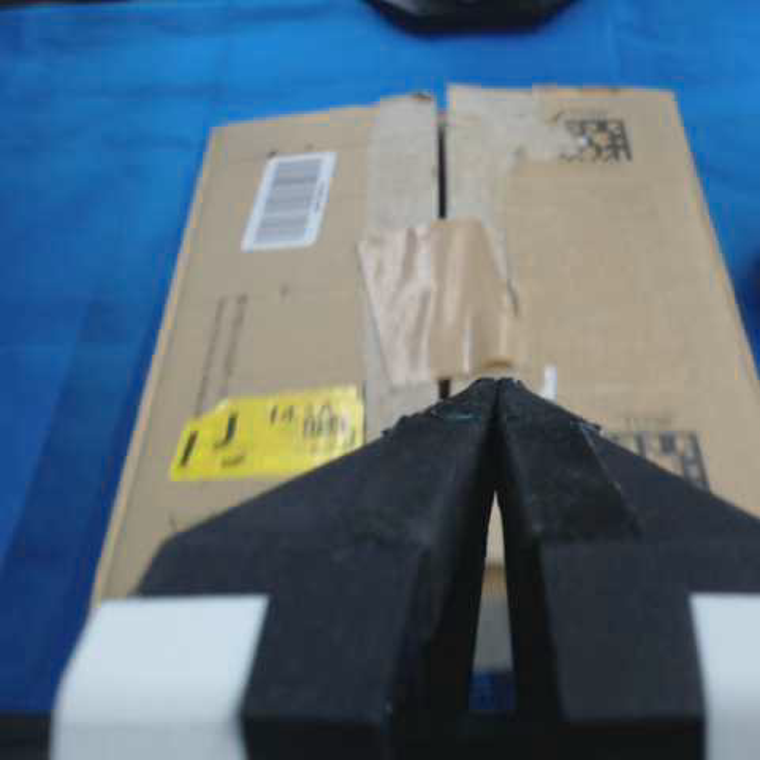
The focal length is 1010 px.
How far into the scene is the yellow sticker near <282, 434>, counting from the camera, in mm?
Somewhere near 317 mm.
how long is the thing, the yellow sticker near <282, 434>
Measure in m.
Probably 0.06 m.
